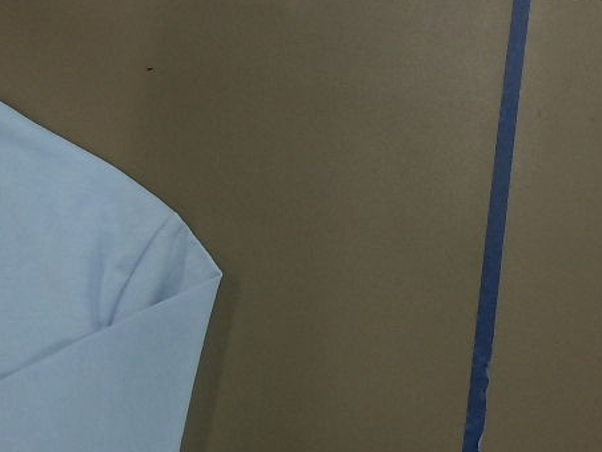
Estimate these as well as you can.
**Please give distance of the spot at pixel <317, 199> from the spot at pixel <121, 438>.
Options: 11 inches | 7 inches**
7 inches

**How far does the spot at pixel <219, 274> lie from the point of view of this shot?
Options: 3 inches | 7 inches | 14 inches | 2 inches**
14 inches

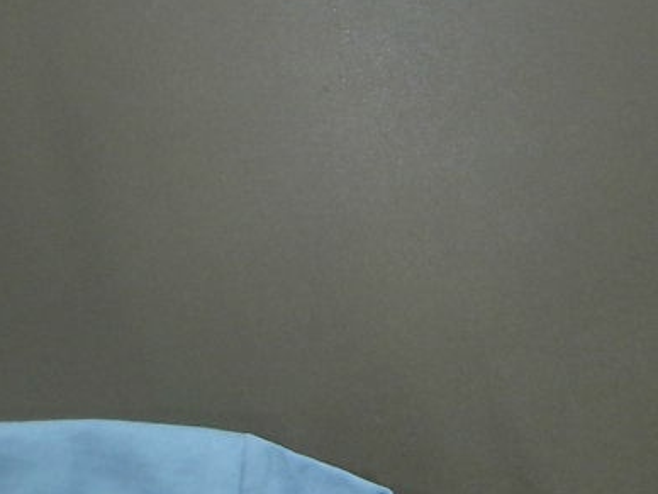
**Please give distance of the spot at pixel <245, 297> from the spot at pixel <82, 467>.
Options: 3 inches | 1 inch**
3 inches

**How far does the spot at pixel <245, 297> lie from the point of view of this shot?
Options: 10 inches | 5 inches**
10 inches

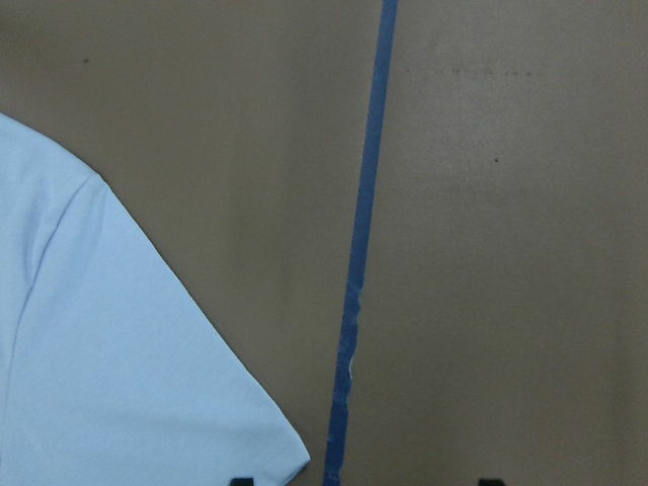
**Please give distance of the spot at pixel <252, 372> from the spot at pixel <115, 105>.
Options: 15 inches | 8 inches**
8 inches

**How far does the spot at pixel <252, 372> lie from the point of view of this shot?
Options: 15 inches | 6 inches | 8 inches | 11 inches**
11 inches

